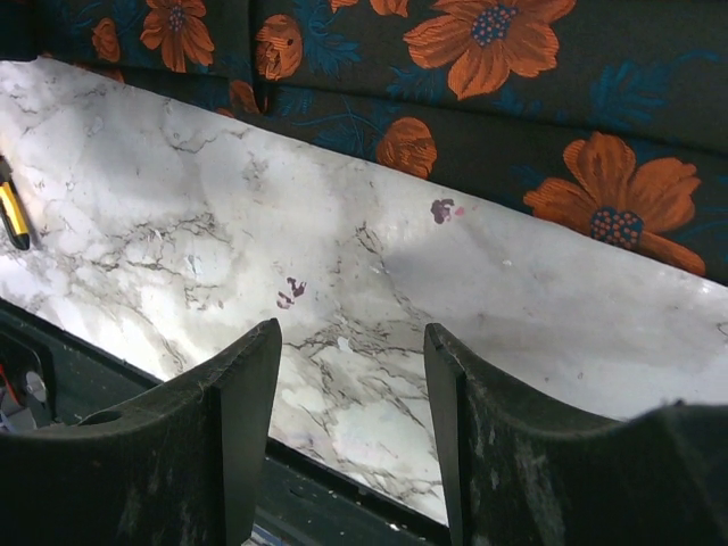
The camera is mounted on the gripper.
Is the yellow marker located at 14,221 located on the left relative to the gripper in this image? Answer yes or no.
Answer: yes
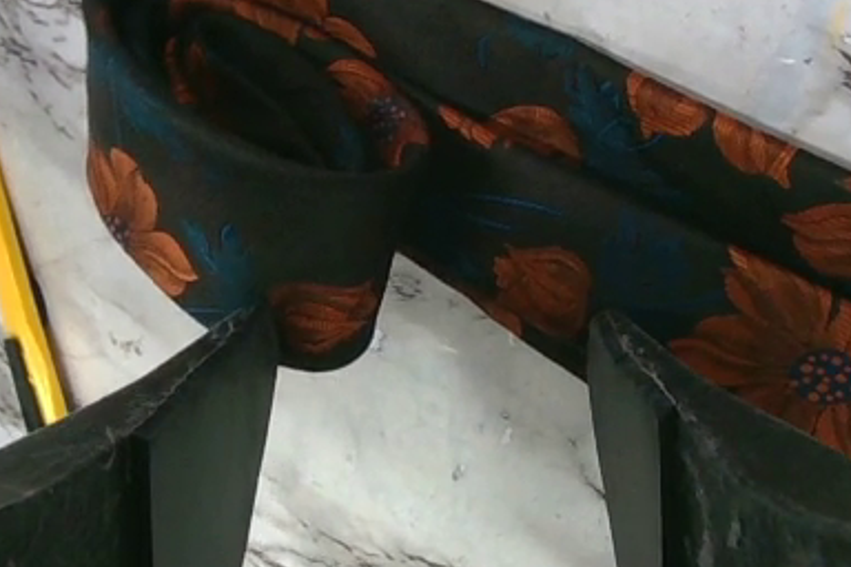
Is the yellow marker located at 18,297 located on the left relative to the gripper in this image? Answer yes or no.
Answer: yes
